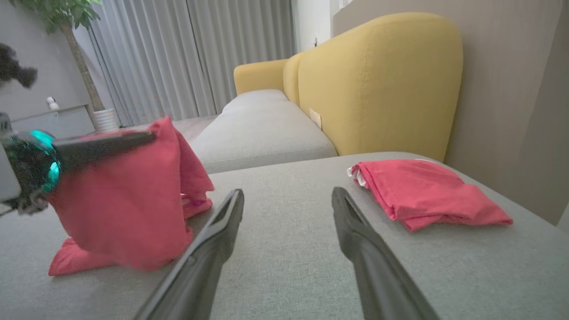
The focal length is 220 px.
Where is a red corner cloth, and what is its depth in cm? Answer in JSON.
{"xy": [123, 210], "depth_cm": 21.2}
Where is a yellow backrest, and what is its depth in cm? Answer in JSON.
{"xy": [380, 76], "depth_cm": 55.2}
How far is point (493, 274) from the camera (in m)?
0.205
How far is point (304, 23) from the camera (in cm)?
251.4
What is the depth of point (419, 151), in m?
0.644
